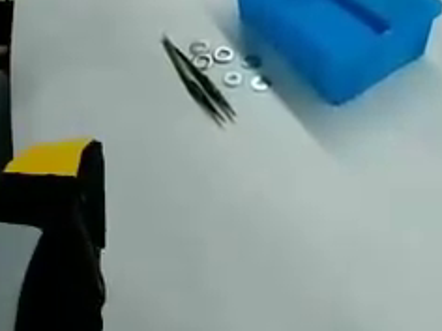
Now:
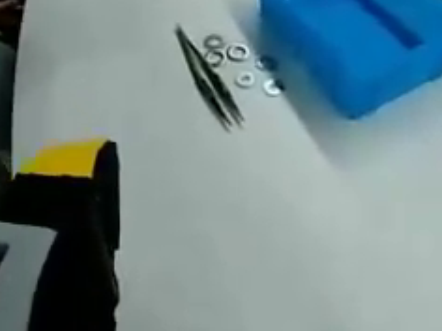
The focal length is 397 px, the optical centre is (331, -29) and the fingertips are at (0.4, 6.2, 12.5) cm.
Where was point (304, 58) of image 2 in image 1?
[284, 53]
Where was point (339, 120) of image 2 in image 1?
[323, 107]
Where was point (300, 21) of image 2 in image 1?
[279, 19]
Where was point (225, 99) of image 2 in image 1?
[216, 98]
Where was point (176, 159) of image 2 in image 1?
[172, 158]
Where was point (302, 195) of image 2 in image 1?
[296, 180]
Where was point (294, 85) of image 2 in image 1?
[279, 79]
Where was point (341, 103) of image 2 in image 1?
[324, 91]
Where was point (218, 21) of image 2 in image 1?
[201, 28]
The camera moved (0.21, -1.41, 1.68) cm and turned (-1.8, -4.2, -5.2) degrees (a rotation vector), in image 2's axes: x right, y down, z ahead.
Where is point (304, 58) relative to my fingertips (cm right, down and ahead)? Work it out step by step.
In image 1: (284, 53)
Lens distortion: small
With the camera's turn undone = (284, 53) rotated by (1.8, 4.2, 5.2) degrees = (307, 36)
Disparity in y = 36 - 58 = -22 px
Pixels from centre = 36 - (-29) = 65 px
Depth = (focal length × move down - pixels from centre × move ahead) / disparity = (397 × (-1.41) - 65 × 1.68) / (-22) = (-559.77 - 109.2) / (-22) = -668.97 / (-22) = 30.4 cm
Right of the camera = (x - centre x) × depth / focal length = (304 - 331) × 30.4 / 397 = -2.1 cm
Down from the camera = (y - centre y) × depth / focal length = (58 - (-29)) × 30.4 / 397 = 6.7 cm
From the fingertips = (right, down, depth) - fingertips = (-2.1, 6.7, 30.4) - (0.4, 6.2, 12.5) = (-2.5, 0.5, 17.9) cm
Between the fingers? no
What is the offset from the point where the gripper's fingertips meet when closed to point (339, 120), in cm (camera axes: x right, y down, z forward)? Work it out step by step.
In image 1: (323, 107)
Lens distortion: too large to triangulate
Depth by eye ≈ 27.1 cm
Right of the camera ≈ 0.6 cm
Down from the camera ≈ 10.7 cm
From the fingertips = (right, down, depth) - fingertips = (0.6, 10.7, 27.1) - (0.4, 6.2, 12.5) = (0.2, 4.5, 14.6) cm
Between the fingers? no
